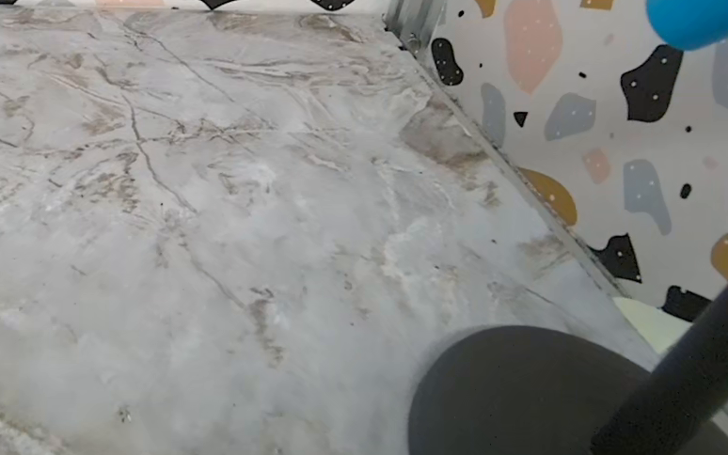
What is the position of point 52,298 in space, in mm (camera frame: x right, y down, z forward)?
(-122, 28, 234)

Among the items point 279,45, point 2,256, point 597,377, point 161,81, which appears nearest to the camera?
point 2,256

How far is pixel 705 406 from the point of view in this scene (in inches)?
8.47

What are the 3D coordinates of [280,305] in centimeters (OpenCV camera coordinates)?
(-3.6, 3.0, 27.3)

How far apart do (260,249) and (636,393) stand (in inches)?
5.52

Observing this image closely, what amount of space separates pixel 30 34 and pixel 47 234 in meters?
0.180

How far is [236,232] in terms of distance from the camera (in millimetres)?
294

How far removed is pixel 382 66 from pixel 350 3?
0.119 meters

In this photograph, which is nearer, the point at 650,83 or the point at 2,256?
the point at 2,256

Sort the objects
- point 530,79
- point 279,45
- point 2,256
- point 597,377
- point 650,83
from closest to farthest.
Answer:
point 2,256 < point 597,377 < point 650,83 < point 279,45 < point 530,79

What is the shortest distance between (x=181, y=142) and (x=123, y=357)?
5.25 inches

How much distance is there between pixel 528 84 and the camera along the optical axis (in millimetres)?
476

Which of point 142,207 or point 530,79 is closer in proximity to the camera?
point 142,207

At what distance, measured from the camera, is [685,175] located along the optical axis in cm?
39.4

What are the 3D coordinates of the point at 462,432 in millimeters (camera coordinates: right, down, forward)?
(28, 62, 243)

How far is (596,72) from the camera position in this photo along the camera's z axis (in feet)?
1.416

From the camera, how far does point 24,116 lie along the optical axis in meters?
0.304

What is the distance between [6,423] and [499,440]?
0.165 metres

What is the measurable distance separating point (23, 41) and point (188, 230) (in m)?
0.186

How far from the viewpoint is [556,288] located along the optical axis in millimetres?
335

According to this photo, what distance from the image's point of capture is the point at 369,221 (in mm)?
329

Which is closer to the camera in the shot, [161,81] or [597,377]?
[597,377]

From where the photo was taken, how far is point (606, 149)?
0.430 metres
